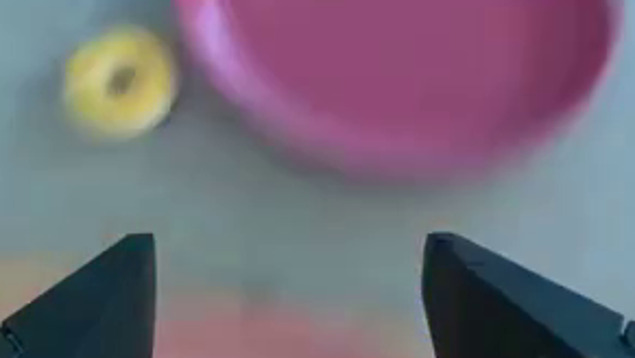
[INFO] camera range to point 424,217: 0.300 meters
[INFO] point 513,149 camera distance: 0.295 meters
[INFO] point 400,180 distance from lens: 0.306 meters
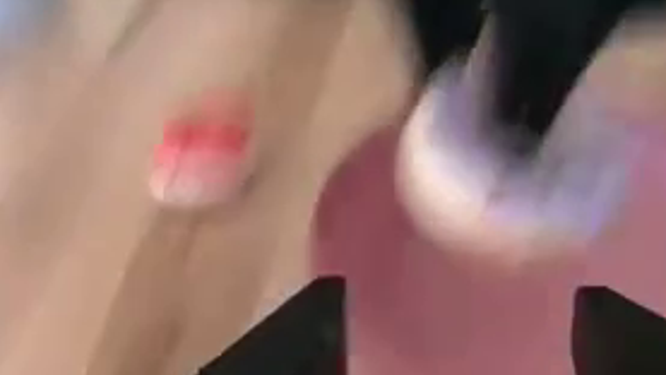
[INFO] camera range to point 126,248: 0.346 meters
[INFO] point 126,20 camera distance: 0.486 meters
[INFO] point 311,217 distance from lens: 0.350 meters
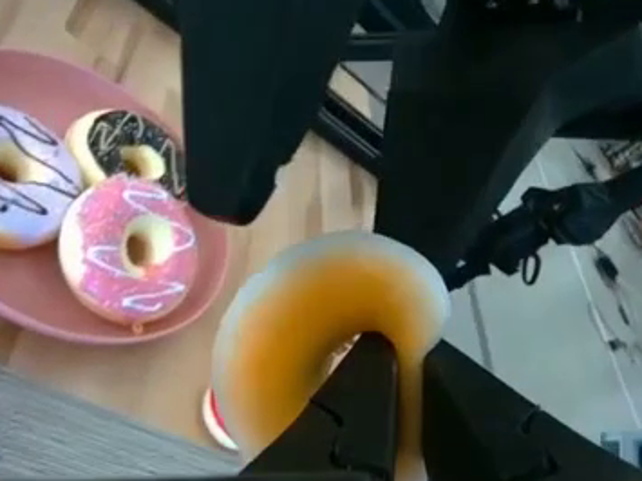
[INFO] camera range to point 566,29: 0.129 meters
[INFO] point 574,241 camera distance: 0.769 meters
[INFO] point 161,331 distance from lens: 0.339 meters
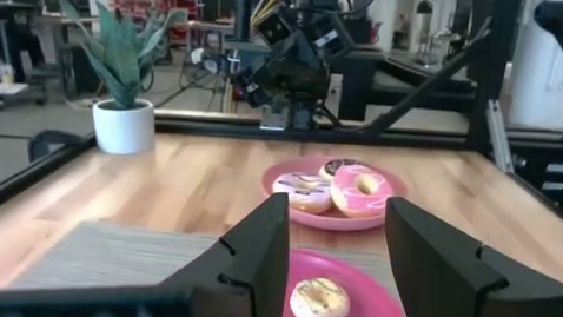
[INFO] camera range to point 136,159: 0.612 meters
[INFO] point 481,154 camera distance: 0.702 meters
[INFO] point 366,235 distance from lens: 0.430 meters
